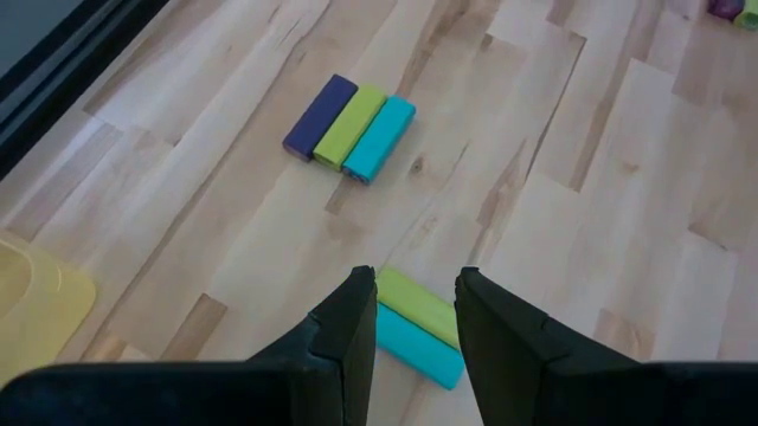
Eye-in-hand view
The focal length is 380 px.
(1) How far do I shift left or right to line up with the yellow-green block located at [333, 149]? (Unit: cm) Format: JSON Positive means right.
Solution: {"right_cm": -4.9}
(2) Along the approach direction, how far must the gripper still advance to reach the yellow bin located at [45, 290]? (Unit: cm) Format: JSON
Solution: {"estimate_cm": 10.0}
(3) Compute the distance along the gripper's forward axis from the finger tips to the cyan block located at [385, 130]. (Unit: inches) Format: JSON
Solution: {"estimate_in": 8.4}
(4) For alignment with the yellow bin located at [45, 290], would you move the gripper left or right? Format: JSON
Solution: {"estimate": "left"}
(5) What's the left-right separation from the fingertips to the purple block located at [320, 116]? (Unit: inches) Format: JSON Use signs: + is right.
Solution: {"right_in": -2.4}
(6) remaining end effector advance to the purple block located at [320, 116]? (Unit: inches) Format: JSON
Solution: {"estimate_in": 8.6}
